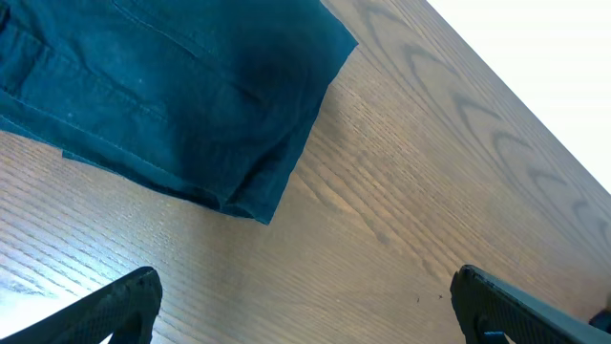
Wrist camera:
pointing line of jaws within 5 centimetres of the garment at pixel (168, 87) Nope
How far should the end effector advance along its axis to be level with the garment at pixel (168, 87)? ~183 millimetres
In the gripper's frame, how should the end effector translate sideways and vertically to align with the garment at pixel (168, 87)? Left 113 millimetres, then up 24 millimetres
